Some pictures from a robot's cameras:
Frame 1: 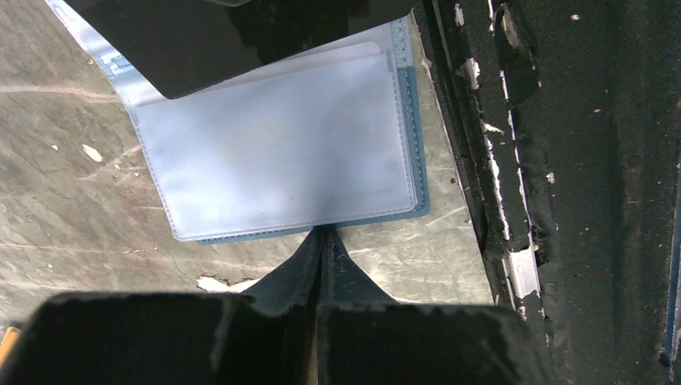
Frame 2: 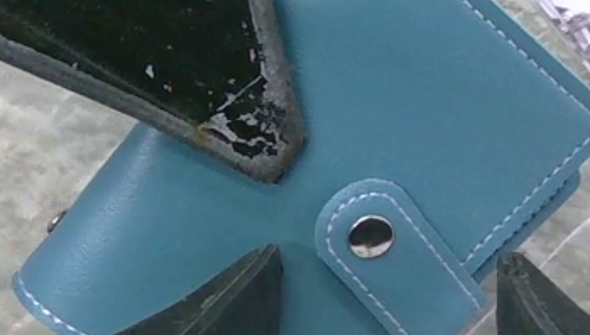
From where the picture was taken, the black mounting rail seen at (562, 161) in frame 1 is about 124 mm away.
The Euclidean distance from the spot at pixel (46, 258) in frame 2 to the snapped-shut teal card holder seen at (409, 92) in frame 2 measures 78 mm.
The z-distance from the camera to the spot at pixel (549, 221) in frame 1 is 138 mm.
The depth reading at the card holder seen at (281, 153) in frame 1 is 122 mm.
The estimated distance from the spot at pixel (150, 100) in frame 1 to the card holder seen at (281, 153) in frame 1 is 50 mm.
